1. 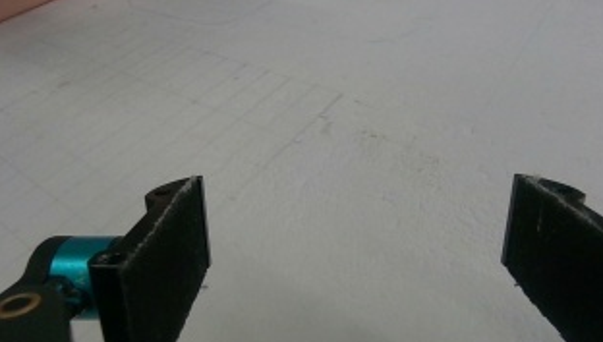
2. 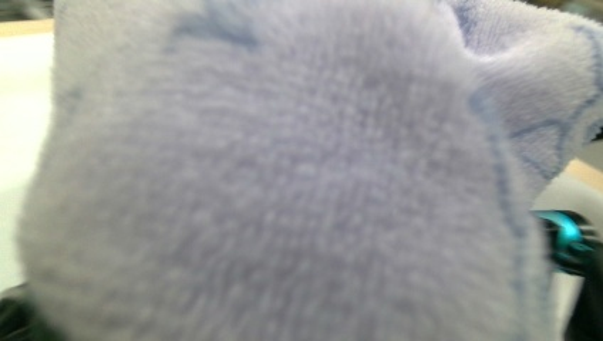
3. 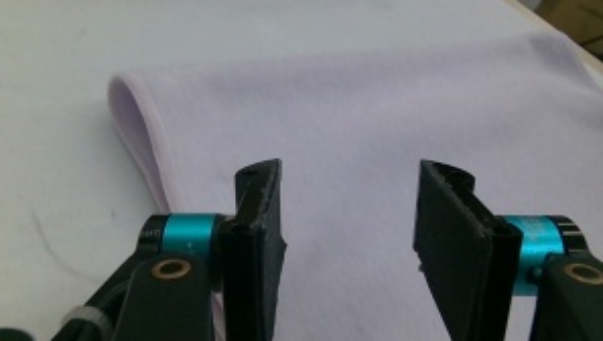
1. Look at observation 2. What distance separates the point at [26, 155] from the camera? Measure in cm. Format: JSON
{"estimate_cm": 16.5}
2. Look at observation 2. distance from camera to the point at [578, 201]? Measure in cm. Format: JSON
{"estimate_cm": 27.8}
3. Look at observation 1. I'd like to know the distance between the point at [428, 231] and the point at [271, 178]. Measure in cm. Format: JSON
{"estimate_cm": 7.7}
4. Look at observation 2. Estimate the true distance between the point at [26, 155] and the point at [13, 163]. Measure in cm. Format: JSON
{"estimate_cm": 0.7}
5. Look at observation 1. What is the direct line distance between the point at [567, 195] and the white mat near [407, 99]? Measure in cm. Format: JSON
{"estimate_cm": 16.1}
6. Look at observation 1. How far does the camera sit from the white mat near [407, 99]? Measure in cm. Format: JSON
{"estimate_cm": 23.7}
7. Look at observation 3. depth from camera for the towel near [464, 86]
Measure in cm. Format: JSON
{"estimate_cm": 29.9}
